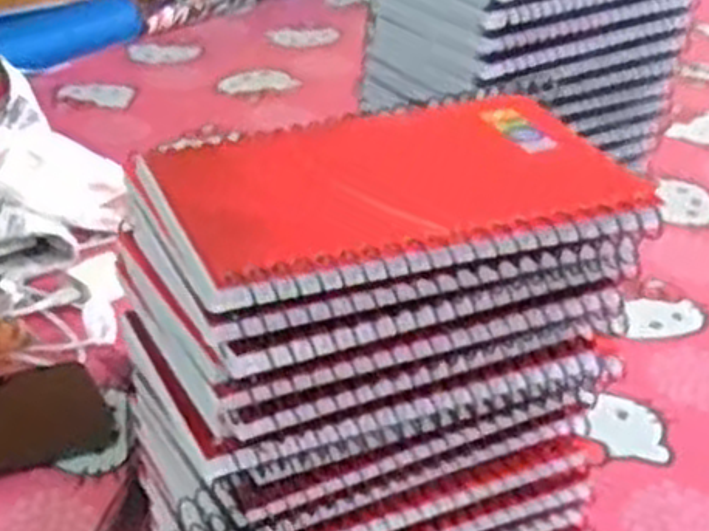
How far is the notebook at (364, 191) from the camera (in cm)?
34.0
